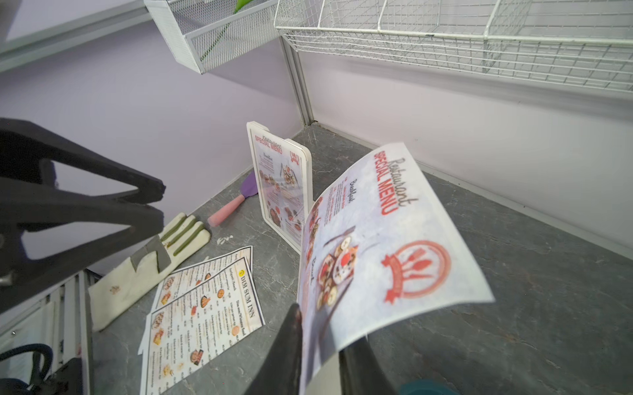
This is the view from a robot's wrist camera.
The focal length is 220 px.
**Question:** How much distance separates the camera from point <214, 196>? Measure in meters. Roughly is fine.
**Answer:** 0.61 m.

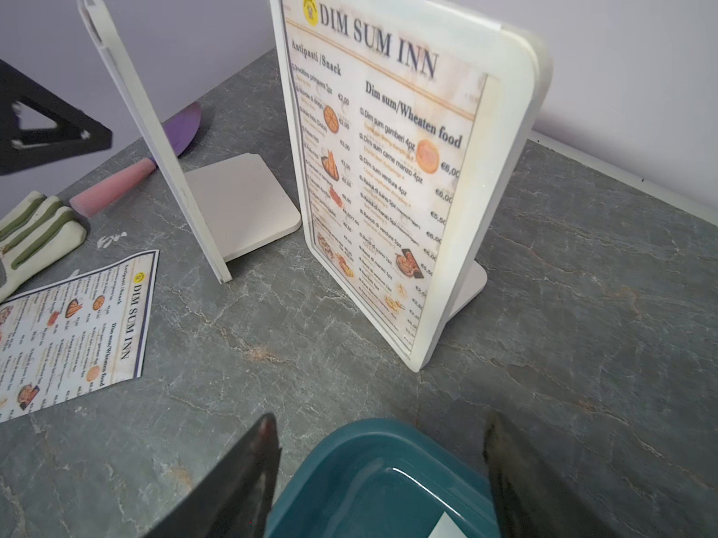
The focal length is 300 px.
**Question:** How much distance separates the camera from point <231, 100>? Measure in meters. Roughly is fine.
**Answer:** 0.49 m.

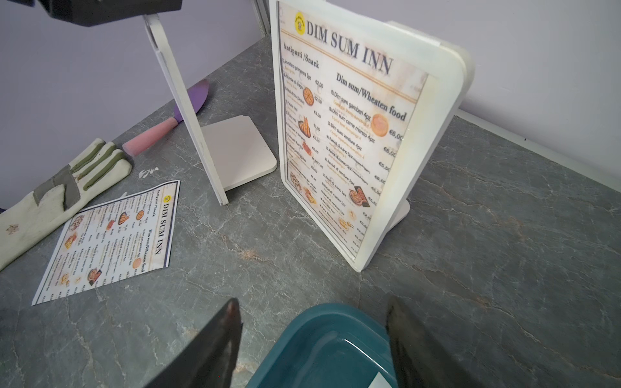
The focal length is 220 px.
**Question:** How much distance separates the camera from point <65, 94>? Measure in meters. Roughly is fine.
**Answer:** 0.41 m.

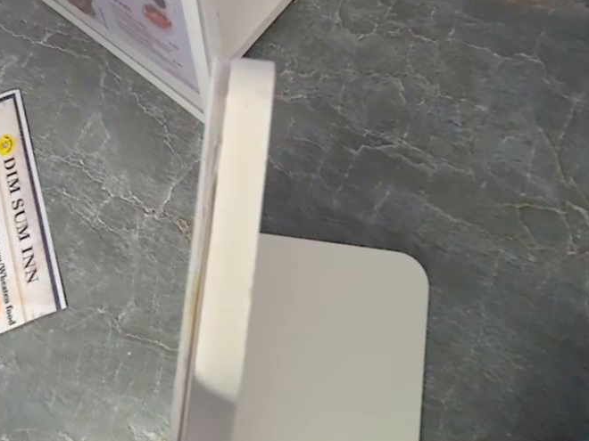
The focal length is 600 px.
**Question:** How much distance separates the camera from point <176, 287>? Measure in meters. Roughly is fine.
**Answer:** 0.32 m.

